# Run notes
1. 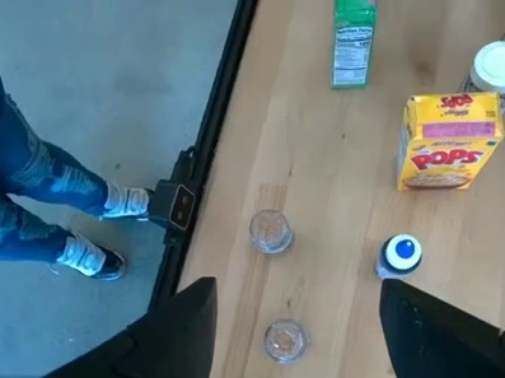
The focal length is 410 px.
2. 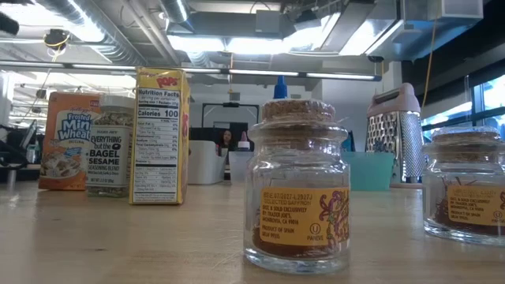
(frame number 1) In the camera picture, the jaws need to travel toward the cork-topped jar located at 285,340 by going down.
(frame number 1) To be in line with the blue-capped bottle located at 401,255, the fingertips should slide 0.101 meters right.
